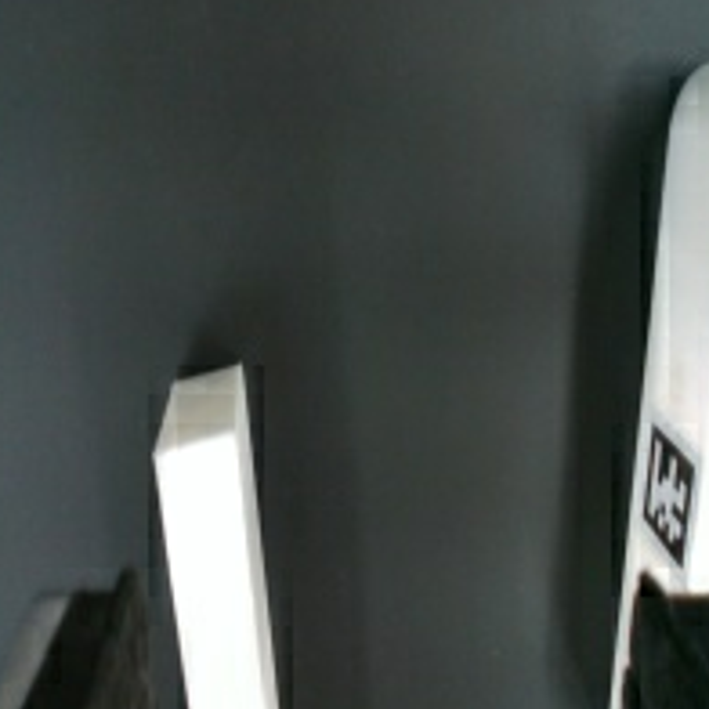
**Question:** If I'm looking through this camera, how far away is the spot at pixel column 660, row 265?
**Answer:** 18.4 cm.

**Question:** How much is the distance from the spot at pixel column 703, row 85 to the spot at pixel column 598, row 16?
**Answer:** 3.5 cm.

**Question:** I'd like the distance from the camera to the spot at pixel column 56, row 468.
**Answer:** 17.4 cm.

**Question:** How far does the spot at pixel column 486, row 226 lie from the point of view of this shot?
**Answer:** 17.7 cm.

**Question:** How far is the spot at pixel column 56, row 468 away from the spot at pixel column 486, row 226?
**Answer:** 13.8 cm.

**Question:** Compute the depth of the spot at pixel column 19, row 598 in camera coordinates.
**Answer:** 18.0 cm.

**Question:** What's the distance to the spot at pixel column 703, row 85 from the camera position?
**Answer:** 17.3 cm.

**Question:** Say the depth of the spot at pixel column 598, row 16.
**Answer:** 17.0 cm.

